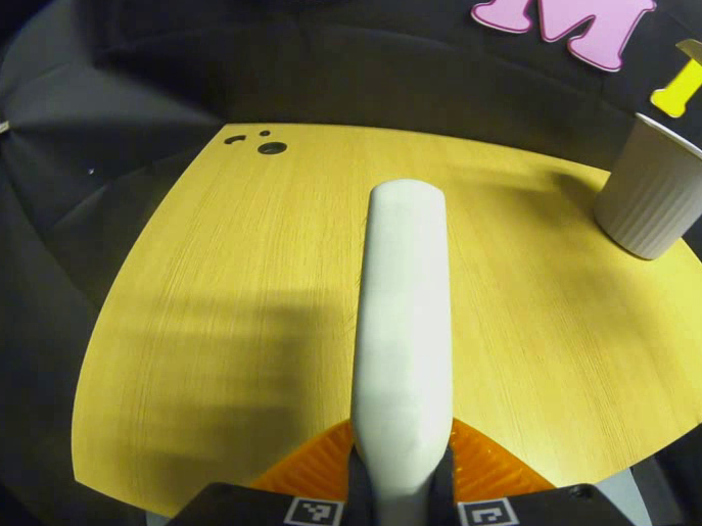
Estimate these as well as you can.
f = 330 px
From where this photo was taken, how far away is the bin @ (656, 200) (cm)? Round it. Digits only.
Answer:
33
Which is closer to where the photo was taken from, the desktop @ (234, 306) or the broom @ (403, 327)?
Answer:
broom
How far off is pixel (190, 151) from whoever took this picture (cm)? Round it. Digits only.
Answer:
66
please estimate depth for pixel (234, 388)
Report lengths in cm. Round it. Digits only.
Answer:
27
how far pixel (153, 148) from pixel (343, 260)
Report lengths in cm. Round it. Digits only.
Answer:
57
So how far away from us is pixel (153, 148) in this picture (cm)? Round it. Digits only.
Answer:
60
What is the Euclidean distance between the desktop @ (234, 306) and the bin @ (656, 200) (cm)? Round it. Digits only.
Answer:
61
